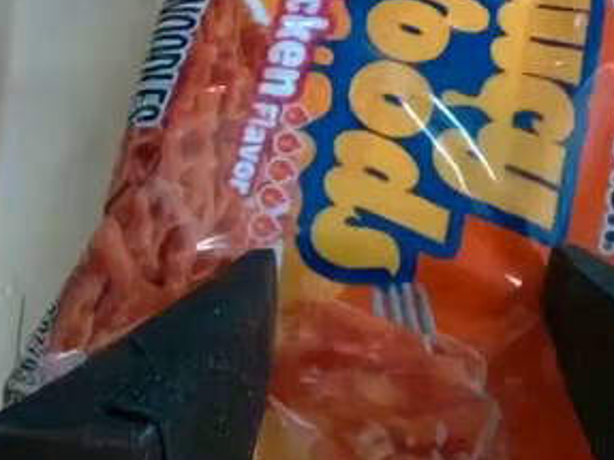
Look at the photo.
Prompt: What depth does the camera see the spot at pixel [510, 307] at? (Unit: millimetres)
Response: 107 mm

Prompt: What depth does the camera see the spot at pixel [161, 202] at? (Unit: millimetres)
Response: 122 mm

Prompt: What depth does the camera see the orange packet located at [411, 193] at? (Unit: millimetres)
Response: 113 mm

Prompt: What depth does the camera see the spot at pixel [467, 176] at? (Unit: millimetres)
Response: 112 mm

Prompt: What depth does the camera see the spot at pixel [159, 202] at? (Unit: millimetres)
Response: 122 mm

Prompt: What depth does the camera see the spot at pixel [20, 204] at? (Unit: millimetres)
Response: 184 mm

